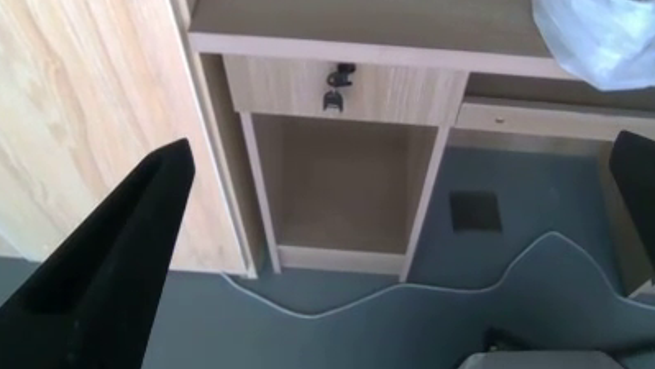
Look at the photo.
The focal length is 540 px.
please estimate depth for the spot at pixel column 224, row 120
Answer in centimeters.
approx. 76.0 cm
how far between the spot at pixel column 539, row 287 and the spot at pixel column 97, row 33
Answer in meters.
approx. 0.983 m
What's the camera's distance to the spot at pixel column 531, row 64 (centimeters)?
approx. 58.8 cm
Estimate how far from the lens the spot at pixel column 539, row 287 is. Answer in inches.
approx. 45.1 in
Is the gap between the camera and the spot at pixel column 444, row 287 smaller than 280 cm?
yes
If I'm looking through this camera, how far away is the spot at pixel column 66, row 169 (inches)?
approx. 32.4 in
